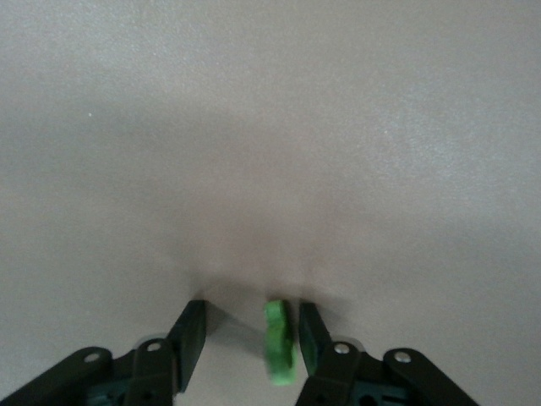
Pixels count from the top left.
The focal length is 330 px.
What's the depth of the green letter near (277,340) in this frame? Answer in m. Approximately 0.139 metres.
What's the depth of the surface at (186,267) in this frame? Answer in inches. 5.9 inches, roughly.
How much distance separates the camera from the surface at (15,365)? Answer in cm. Around 16.3 centimetres.
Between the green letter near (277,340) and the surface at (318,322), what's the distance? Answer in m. 0.019 metres
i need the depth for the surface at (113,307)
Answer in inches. The camera is 6.1 inches from the surface at (113,307).
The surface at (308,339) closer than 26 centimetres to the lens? yes
